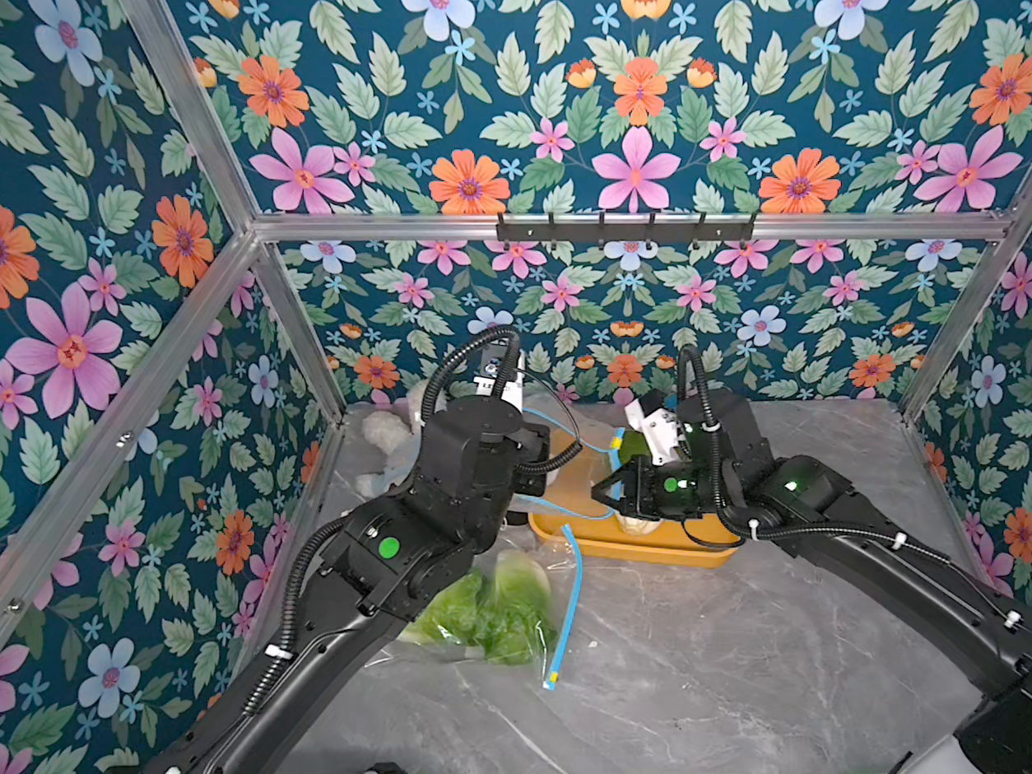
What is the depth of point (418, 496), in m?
0.468
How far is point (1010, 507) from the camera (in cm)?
99.3
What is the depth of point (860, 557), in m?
0.493
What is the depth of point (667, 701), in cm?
86.9
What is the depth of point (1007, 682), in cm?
43.3
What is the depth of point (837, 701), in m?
0.863
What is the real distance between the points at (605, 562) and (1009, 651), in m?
0.646
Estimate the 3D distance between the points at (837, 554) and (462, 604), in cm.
54.1
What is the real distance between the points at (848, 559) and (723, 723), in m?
0.451
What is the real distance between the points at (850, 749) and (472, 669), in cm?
54.0
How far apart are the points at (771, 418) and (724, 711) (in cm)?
60.4
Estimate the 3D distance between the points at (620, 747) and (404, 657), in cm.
33.1
